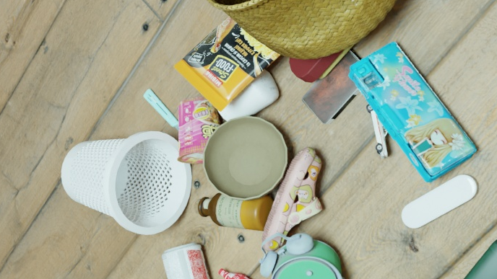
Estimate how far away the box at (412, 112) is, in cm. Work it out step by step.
Edges: (367, 55), (453, 168)
True size ≈ 22.4 cm
Size in pixels = √((453 − 367)² + (168 − 55)²) = 142 px
Focal length ≈ 660 px
Distance = focal length × true size ÷ size in pixels = 660 × 22.4 ÷ 142 = 104.1 cm
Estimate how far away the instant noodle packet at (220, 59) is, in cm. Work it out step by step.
Edges: (198, 92), (255, 39)
True size ≈ 13.6 cm
Size in pixels = √((255 − 198)² + (92 − 39)²) = 78 px
Distance = focal length × true size ÷ size in pixels = 660 × 13.6 ÷ 78 = 115.1 cm
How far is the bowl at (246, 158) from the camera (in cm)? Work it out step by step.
Edges: (203, 158), (289, 158)
True size ≈ 15.2 cm
Size in pixels = 289 − 203 = 86 px
Distance = focal length × true size ÷ size in pixels = 660 × 15.2 ÷ 86 = 116.7 cm
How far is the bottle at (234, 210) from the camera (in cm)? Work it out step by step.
Edges: (197, 208), (270, 210)
True size ≈ 13.6 cm
Size in pixels = √((270 − 197)² + (210 − 208)²) = 73 px
Distance = focal length × true size ÷ size in pixels = 660 × 13.6 ÷ 73 = 123.0 cm
